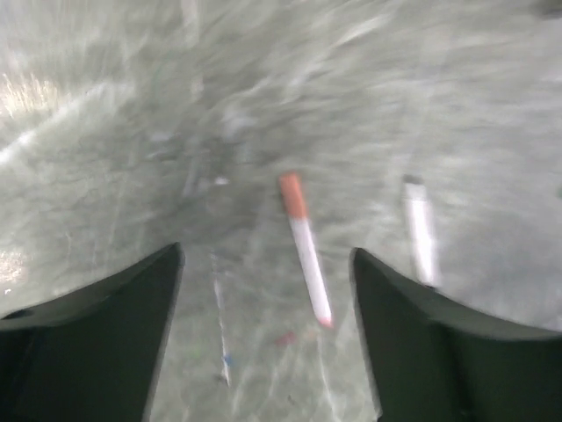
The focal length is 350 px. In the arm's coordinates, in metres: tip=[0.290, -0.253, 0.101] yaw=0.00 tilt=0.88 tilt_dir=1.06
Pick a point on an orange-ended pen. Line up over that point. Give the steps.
Orange-ended pen: pixel (290, 182)
Spot straight below the gripper: (208, 226)
Gap right in the picture ≈ 0.057 m
Gap up in the picture ≈ 0.027 m
Picture right, in the arm's axes = (cos(yaw), sin(yaw)) = (cos(0.00), sin(0.00)) = (1.000, 0.000)
Picture up, in the arm's axes = (-sin(yaw), cos(yaw)) = (0.000, 1.000)
Move = gap right * picture right + gap up * picture up = 0.057 * (1.000, 0.000) + 0.027 * (0.000, 1.000) = (0.057, 0.027) m
Goal = tip + move = (0.290, -0.253) + (0.057, 0.027) = (0.347, -0.226) m
Distance to move = sqrt(0.057^2 + 0.027^2) = 0.063 m
Already lined up (within 0.02 m)? 0.063 >= 0.02, so no
